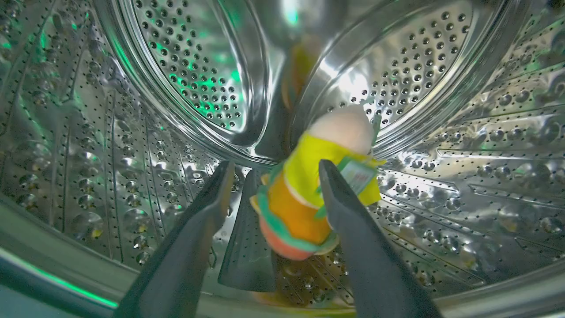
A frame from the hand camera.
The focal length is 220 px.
The range from the camera to pixel (466, 22) is 26.9 centimeters.
The estimated distance from pixel (361, 42) to pixel (37, 239) is 37.9 centimeters.
Between pixel (37, 239) and pixel (371, 29), the lens is nearest to pixel (37, 239).
The photo places pixel (99, 272) at a depth of 11.7 centimeters.
Pixel (361, 42) sits 31.0 centimeters from the camera.
Along the camera's viewing axis, pixel (333, 52) is 31.9 centimeters out.
From the lens, pixel (53, 282) is about 10.0 centimeters away.
